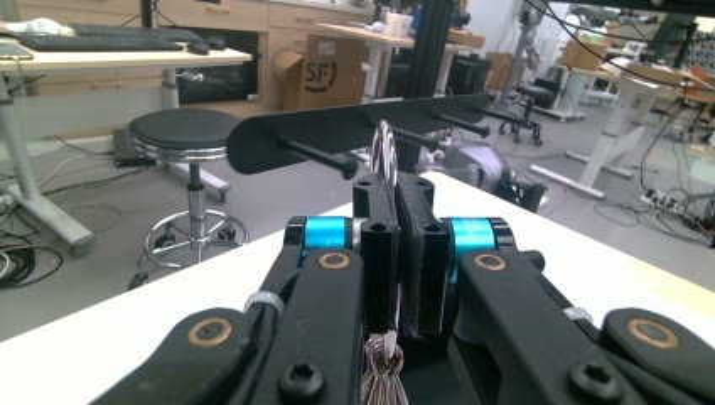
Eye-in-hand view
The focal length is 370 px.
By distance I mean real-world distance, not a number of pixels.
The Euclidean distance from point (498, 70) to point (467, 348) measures 176.8 inches.
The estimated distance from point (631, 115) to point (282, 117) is 114.0 inches.
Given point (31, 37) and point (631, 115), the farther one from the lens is point (631, 115).
